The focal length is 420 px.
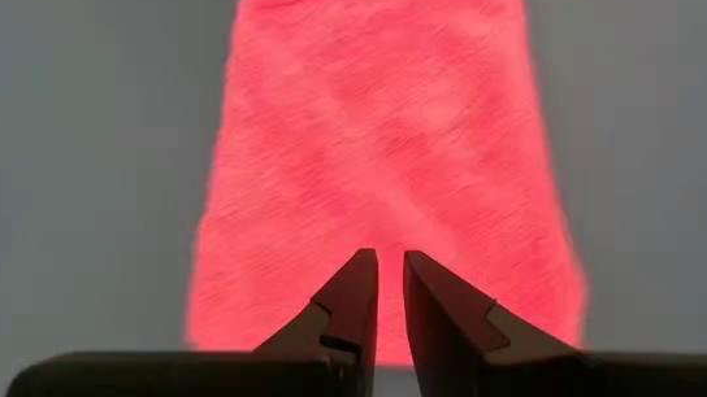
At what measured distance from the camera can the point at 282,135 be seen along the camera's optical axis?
0.153 metres

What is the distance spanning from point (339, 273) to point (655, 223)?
167mm

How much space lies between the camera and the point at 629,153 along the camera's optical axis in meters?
0.200

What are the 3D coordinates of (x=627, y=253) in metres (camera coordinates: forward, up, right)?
(0.179, -0.024, 0.117)

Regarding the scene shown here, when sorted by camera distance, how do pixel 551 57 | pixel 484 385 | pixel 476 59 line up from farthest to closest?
pixel 551 57
pixel 476 59
pixel 484 385

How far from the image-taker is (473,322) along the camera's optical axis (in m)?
0.067

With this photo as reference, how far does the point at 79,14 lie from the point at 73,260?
0.514 ft

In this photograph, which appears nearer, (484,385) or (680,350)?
(484,385)

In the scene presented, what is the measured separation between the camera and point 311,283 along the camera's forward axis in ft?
0.462

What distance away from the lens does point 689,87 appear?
21.6 cm

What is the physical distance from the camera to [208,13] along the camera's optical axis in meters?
0.243

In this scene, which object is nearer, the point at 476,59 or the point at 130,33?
the point at 476,59

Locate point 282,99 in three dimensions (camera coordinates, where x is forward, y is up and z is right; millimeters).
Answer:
(156, 37, -27)

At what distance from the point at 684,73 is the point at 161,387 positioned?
0.277 meters

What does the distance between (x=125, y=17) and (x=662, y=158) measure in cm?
29.8

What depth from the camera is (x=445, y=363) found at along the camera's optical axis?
0.073 m

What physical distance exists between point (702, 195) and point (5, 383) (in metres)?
0.305

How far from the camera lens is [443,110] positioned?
15.3cm

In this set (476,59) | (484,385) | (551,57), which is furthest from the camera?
(551,57)

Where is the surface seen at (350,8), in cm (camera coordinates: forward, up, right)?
(16.0, 7.3, -0.1)

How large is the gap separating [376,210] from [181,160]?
11.1cm

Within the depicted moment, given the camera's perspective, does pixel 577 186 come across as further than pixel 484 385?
Yes

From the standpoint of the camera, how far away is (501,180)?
14.9 cm
